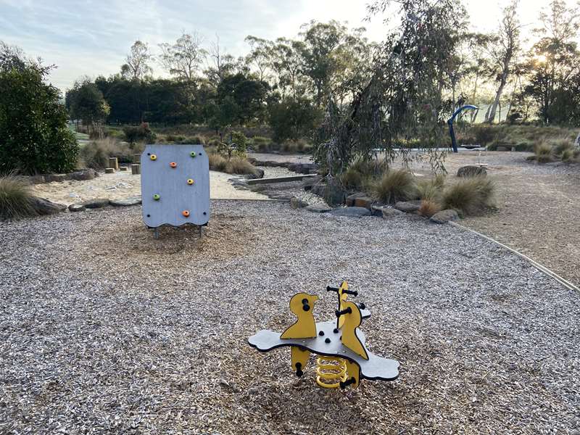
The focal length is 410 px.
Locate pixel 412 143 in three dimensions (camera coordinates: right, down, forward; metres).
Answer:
(2.76, -1.65, 9.28)

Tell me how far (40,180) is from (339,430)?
7.64m

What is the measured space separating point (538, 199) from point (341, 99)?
3797 mm

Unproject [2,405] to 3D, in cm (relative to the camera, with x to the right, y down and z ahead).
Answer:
(-126, 82, 181)

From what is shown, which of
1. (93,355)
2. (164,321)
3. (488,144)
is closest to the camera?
(93,355)

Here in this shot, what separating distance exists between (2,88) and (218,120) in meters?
17.5

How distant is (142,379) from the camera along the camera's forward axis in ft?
6.59

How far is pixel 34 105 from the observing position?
7.50 m

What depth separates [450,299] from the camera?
3.07 m

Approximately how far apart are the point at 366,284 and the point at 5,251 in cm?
352

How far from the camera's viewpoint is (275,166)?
42.8ft

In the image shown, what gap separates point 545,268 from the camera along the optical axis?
147 inches

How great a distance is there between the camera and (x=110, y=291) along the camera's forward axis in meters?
3.09

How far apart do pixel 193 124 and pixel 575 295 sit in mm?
33031

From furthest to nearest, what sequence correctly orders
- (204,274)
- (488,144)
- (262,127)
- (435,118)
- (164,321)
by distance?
(262,127)
(488,144)
(435,118)
(204,274)
(164,321)

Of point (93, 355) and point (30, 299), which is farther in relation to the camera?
point (30, 299)

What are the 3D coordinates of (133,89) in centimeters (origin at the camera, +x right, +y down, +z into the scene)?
(-1262, -1034, 3341)

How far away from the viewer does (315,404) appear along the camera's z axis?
6.15ft

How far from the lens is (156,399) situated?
186 centimetres

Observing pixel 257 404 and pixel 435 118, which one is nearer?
pixel 257 404

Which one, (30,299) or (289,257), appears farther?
(289,257)

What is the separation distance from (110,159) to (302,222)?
7.45m

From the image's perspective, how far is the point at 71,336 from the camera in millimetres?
2414
